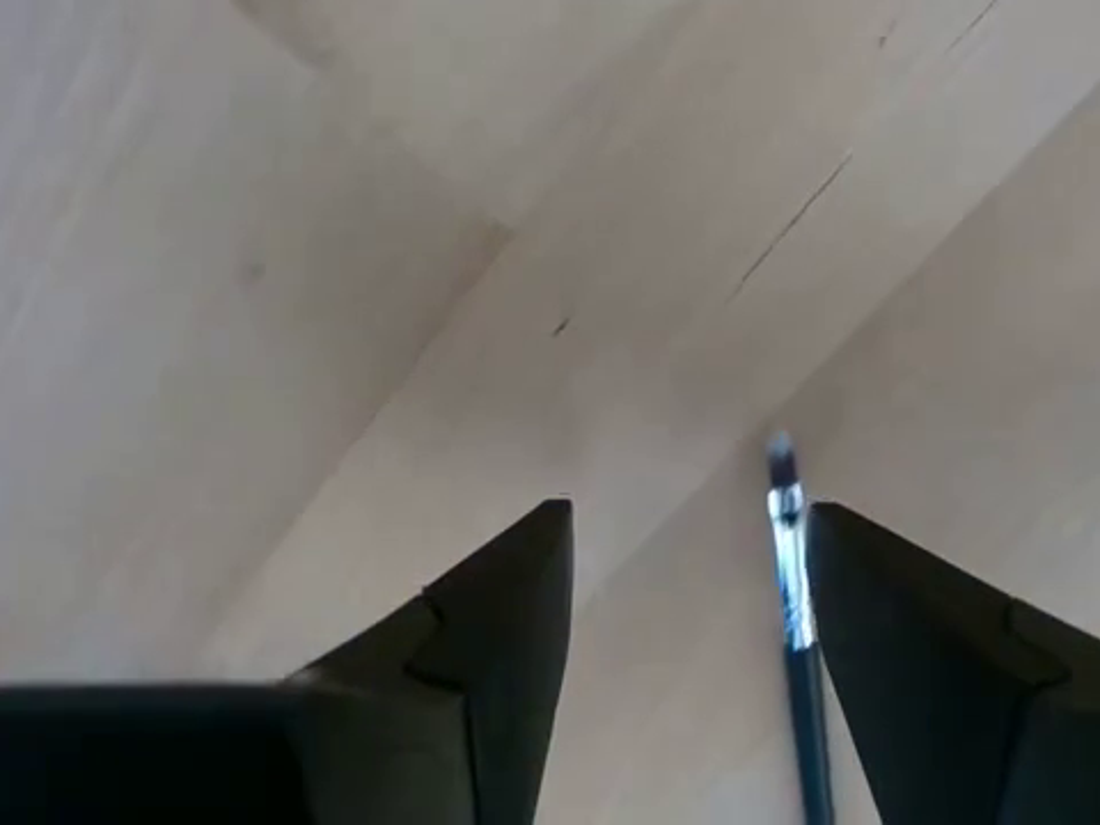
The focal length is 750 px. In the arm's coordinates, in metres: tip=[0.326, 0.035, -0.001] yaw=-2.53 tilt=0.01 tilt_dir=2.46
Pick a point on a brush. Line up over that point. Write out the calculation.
Brush: pixel (789, 571)
Where the gripper would land: (693, 492)
Gap right in the picture ≈ 0.017 m
Gap up in the picture ≈ -0.014 m
Picture right, in the arm's axes = (cos(yaw), sin(yaw)) = (cos(-2.53), sin(-2.53)) = (-0.819, -0.574)
Picture up, in the arm's axes = (-sin(yaw), cos(yaw)) = (0.574, -0.819)
Move = gap right * picture right + gap up * picture up = 0.017 * (-0.819, -0.574) + (-0.014) * (0.574, -0.819) = (-0.022, 0.002) m
New position = tip + move = (0.326, 0.035) + (-0.022, 0.002) = (0.304, 0.037) m
Length of the move = sqrt((-0.022)^2 + 0.002^2) = 0.022 m
Already lined up (within 0.02 m)? 0.022 >= 0.02, so no
